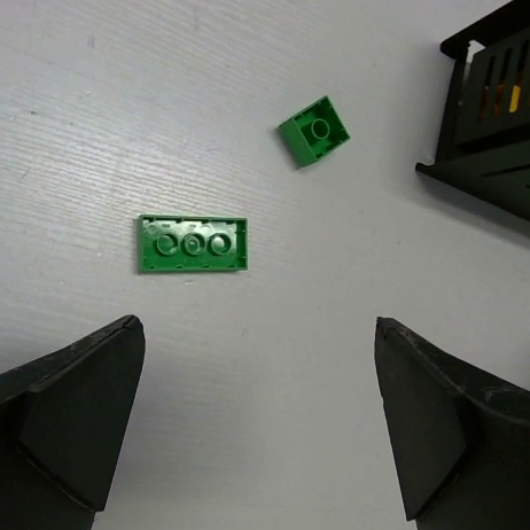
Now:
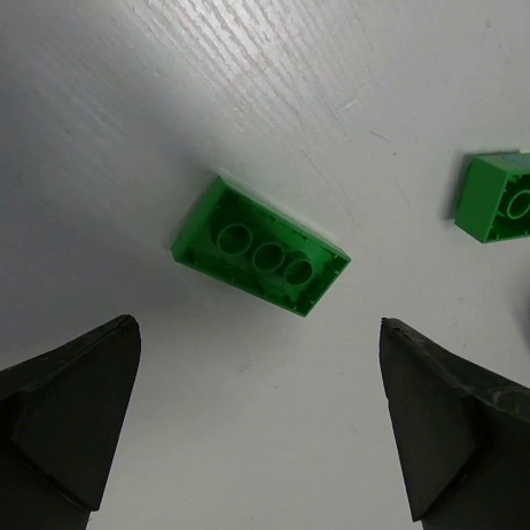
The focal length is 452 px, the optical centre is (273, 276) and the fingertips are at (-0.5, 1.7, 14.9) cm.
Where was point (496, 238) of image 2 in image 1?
[322, 154]
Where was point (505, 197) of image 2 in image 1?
[306, 132]
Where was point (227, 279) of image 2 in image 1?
[178, 266]
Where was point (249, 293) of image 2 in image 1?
[199, 271]
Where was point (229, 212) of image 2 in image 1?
[155, 229]
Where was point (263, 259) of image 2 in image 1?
[193, 246]
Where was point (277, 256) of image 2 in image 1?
[200, 240]
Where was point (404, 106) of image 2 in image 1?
[215, 127]
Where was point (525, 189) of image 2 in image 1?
[315, 120]
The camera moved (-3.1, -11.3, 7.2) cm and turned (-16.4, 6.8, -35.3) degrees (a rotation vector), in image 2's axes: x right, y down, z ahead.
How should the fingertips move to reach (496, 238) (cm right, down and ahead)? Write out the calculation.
Match in image 1: (322, 154)
Lens distortion: small
Without the rotation = (322, 154) rotated by (16.4, -6.8, 35.3) degrees = (382, 54)
Shift in y = 54 - 238 = -184 px
Pixels from centre = 54 - 276 = -222 px
Depth = (focal length × move down - pixels from centre × move ahead) / shift = (452 × (-11.3) - (-222) × 7.2) / (-184) = (-5107.6 - (-1598.4)) / (-184) = -3509.2 / (-184) = 19.1 cm
Right of the camera = (x - centre x) × depth / focal length = (496 - 273) × 19.1 / 452 = 9.4 cm
Down from the camera = (y - centre y) × depth / focal length = (238 - 276) × 19.1 / 452 = -1.6 cm
From the fingertips = (right, down, depth) - fingertips = (9.4, -1.6, 19.1) - (-0.5, 1.7, 14.9) = (9.9, -3.3, 4.2) cm
Would closing now pinch that exact spot? no
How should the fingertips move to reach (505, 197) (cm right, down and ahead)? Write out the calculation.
Match in image 1: (306, 132)
Lens distortion: small
Without the rotation = (306, 132) rotated by (16.4, -6.8, 35.3) degrees = (384, 20)
Shift in y = 20 - 197 = -177 px
Pixels from centre = 20 - 276 = -256 px
Depth = (focal length × move down - pixels from centre × move ahead) / shift = (452 × (-11.3) - (-256) × 7.2) / (-177) = (-5107.6 - (-1843.2)) / (-177) = -3264.4 / (-177) = 18.4 cm
Right of the camera = (x - centre x) × depth / focal length = (505 - 273) × 18.4 / 452 = 9.4 cm
Down from the camera = (y - centre y) × depth / focal length = (197 - 276) × 18.4 / 452 = -3.2 cm
From the fingertips = (right, down, depth) - fingertips = (9.4, -3.2, 18.4) - (-0.5, 1.7, 14.9) = (9.9, -4.9, 3.5) cm
Would closing now pinch that exact spot? no
